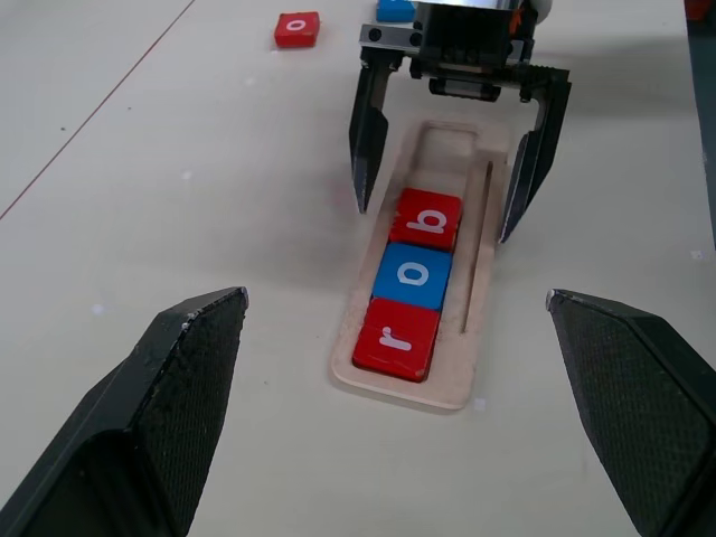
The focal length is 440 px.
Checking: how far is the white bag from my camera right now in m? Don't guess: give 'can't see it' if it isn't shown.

can't see it

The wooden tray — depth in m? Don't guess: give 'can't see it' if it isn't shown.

About 0.204 metres from the camera.

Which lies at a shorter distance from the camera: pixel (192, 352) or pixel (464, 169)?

Pixel (192, 352) is closest.

